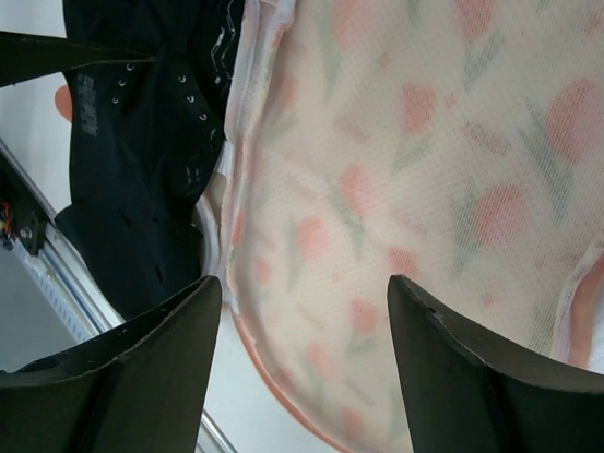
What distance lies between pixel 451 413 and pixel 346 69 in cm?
16.7

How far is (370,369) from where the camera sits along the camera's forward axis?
248 mm

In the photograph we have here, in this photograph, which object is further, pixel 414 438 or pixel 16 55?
pixel 16 55

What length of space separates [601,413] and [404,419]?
0.219 metres

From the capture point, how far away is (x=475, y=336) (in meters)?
0.091

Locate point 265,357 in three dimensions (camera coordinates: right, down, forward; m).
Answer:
(-0.025, 0.092, 0.300)

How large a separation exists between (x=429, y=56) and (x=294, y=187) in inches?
3.95

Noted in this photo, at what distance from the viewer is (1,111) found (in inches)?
18.64

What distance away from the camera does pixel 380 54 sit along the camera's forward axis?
0.635ft

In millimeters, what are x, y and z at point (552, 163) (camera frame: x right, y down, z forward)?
(97, -25, 163)

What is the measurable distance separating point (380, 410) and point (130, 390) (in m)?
0.209

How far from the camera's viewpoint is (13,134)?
1.546 ft

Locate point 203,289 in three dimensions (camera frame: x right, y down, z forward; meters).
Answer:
(-0.029, 0.019, 0.127)

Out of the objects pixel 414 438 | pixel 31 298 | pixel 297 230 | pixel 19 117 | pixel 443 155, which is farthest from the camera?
pixel 31 298

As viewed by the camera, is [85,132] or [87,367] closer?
[87,367]

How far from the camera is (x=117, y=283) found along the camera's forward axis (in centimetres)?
31.9

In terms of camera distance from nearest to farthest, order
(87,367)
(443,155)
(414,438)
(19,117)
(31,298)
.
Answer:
(87,367), (414,438), (443,155), (19,117), (31,298)

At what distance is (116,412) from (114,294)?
276 mm

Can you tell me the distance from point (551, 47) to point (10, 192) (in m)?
0.545

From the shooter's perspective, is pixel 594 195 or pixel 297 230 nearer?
pixel 594 195

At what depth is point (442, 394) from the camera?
89 millimetres

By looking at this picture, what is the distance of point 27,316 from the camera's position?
590 mm

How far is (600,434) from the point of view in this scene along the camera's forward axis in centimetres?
4.6
